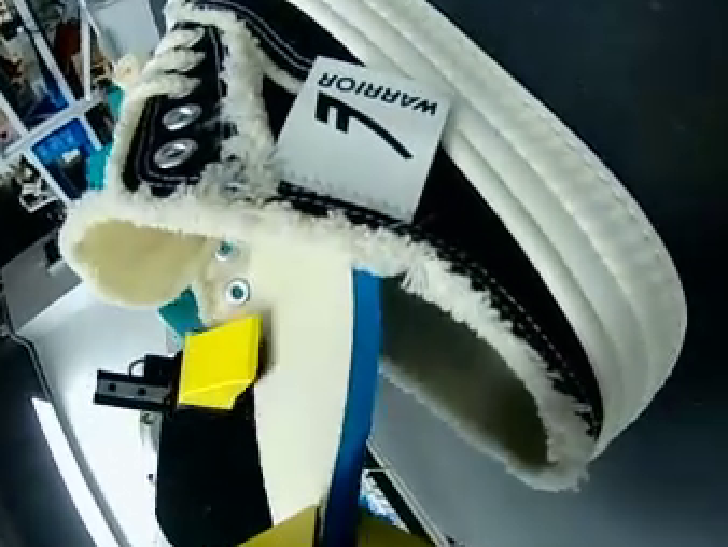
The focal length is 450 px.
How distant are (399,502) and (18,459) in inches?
123.55

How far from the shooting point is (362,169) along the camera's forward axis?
0.308ft

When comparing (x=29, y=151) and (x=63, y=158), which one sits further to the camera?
(x=63, y=158)

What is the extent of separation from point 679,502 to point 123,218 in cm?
19.0

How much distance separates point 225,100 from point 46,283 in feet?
12.82

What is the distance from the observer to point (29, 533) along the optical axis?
7.426 feet

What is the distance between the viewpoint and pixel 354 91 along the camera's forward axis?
0.10 meters

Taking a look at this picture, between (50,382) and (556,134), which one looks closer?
(556,134)

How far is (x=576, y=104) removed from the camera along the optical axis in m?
0.10

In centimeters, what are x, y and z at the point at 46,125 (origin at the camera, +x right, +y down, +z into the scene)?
(-171.7, -89.0, 197.0)

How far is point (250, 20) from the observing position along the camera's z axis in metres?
0.12

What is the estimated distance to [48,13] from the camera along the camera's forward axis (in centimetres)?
158.2

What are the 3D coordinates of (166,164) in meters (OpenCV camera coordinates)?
(-0.044, -0.026, 0.095)

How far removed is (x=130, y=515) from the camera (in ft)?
9.01

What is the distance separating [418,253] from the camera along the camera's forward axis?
0.09 m

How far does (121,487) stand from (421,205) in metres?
3.68

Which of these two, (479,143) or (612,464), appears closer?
(479,143)

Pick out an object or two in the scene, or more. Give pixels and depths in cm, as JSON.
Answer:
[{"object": "shoe", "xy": [533, 237], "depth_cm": 8.7}]
